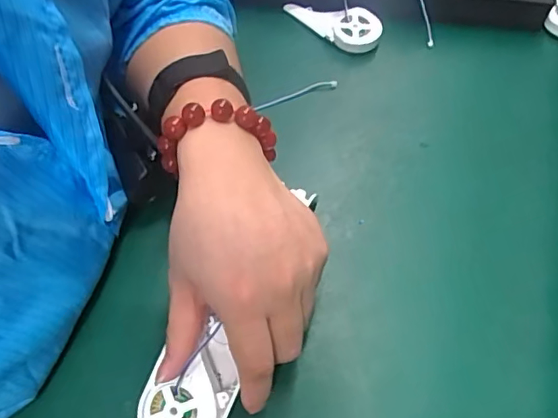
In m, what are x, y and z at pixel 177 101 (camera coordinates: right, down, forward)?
(-0.066, -0.071, 0.343)

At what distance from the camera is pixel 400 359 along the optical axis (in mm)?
358

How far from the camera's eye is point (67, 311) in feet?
1.08

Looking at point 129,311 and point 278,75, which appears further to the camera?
point 278,75

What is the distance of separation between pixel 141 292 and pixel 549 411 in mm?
279

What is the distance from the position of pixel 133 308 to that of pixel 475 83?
345 millimetres

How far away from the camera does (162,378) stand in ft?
0.98

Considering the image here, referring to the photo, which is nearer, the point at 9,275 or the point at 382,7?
the point at 9,275

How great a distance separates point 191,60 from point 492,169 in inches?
10.10

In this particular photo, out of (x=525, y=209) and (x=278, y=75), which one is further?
(x=278, y=75)

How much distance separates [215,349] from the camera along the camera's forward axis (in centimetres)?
33.0

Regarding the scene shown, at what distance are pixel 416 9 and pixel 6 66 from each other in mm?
362

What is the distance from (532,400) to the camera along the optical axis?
332mm

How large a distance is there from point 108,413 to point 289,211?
6.90 inches

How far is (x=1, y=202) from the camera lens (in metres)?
0.27

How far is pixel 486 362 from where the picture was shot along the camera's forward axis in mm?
351

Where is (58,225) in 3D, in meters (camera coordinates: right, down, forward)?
(-0.130, 0.010, 0.310)

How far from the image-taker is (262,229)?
0.963 feet

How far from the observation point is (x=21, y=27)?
0.23m

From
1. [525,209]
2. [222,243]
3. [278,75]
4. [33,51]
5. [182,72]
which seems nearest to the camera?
[33,51]

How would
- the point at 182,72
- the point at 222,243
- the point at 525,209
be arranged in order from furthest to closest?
the point at 525,209 → the point at 182,72 → the point at 222,243

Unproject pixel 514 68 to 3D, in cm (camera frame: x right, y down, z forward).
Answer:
(21.2, -12.6, 46.7)

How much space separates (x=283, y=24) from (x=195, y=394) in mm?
349
